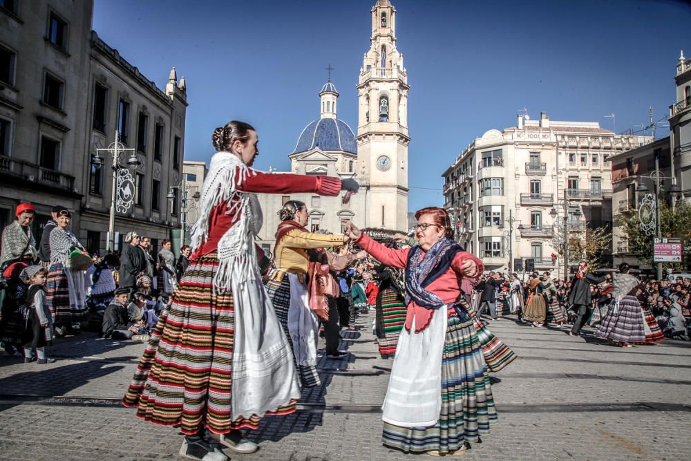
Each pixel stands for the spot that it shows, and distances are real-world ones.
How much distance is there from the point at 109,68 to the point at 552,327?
24.8m

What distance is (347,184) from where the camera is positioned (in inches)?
141

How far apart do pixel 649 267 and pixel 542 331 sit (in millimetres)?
28436

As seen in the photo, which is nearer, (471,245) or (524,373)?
(524,373)

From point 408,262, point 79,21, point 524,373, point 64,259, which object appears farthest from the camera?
point 79,21

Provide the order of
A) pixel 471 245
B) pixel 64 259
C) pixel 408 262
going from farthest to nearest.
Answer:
pixel 471 245, pixel 64 259, pixel 408 262

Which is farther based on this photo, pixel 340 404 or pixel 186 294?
pixel 340 404

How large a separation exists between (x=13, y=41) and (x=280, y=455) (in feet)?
74.4

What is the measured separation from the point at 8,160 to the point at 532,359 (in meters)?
20.6

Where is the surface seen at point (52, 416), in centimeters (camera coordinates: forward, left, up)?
(404, 234, -149)

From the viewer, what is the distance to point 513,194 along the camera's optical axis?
55125 mm

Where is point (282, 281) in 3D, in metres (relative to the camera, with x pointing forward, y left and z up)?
(4.79, 0.60, -0.49)

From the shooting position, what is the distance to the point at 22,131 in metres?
20.7

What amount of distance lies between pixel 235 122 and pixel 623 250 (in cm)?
4691

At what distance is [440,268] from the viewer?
3.81 metres

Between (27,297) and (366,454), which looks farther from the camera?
(27,297)

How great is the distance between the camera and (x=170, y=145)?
113 feet

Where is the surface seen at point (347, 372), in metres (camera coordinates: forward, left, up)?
(6.34, -0.02, -1.79)

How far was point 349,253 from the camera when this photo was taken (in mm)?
5883

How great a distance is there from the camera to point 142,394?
10.7 feet

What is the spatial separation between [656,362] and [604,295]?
728 centimetres

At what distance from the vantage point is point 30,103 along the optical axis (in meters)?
21.0

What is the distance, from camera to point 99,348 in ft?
24.9
